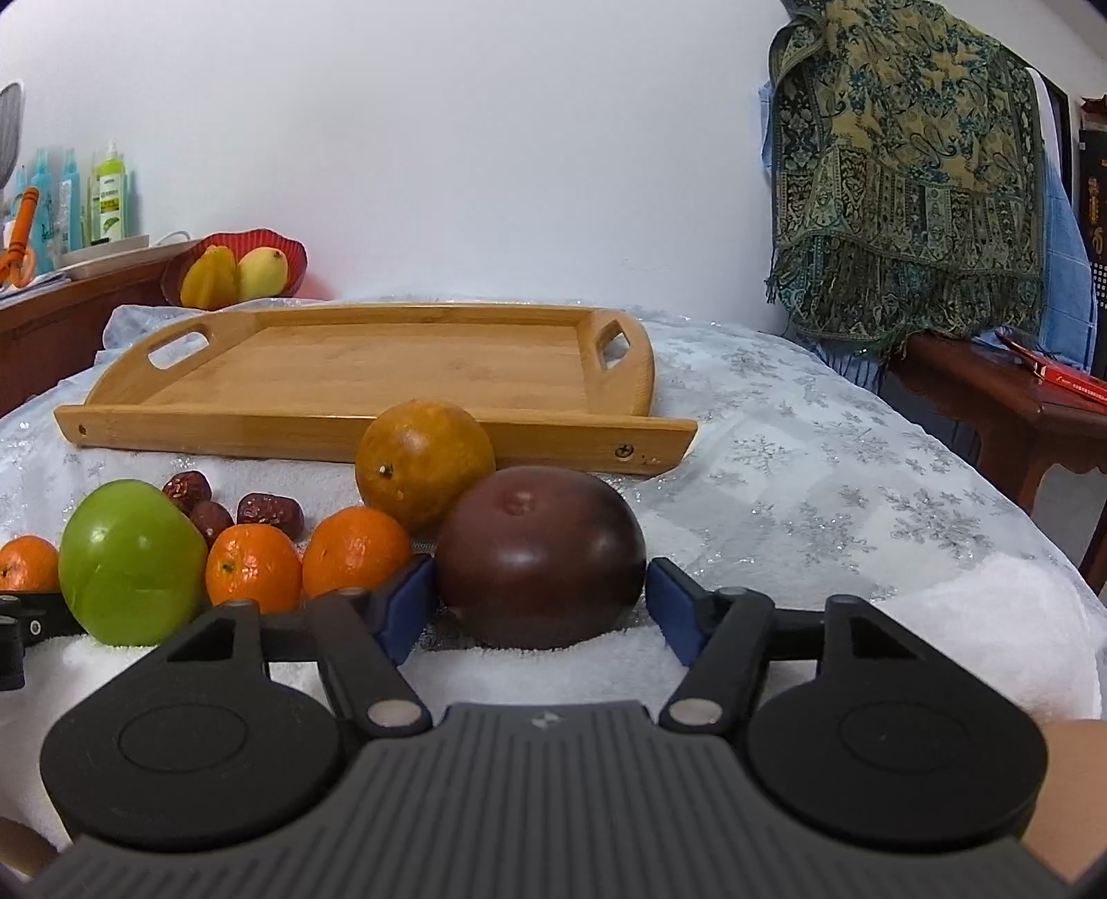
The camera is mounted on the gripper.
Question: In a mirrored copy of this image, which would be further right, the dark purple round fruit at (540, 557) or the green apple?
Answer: the green apple

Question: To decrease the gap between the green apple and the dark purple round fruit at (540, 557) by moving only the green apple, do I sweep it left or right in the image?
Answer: right

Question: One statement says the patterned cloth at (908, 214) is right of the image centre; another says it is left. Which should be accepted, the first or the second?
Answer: the first

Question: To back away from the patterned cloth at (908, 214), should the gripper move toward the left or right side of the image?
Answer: left

